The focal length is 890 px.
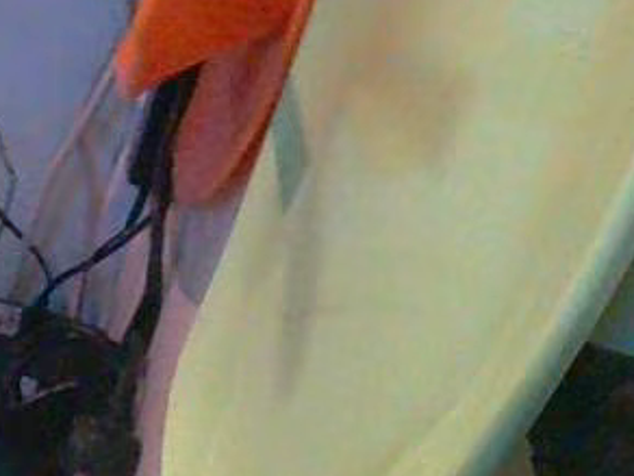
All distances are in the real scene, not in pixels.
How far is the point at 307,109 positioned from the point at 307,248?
0.054 meters

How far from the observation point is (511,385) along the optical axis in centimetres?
9.0

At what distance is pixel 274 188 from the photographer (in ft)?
0.926

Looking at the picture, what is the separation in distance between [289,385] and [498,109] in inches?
3.47

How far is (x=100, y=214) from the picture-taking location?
0.626m

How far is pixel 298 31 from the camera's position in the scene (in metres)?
0.314

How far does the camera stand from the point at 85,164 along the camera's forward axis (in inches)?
24.00

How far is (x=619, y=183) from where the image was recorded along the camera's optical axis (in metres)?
0.093

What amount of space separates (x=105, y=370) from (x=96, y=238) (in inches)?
6.32

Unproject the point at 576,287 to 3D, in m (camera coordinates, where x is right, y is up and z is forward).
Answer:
(0.024, -0.005, 0.088)

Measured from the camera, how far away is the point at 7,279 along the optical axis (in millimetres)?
643

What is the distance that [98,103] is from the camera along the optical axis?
0.590m

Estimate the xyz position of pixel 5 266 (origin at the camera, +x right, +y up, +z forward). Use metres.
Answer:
(-0.237, -0.022, 0.639)

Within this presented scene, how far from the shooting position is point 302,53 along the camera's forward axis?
0.931ft

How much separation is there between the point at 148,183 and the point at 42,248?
128 mm

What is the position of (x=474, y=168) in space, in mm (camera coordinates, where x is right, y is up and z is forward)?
(27, 12, 160)
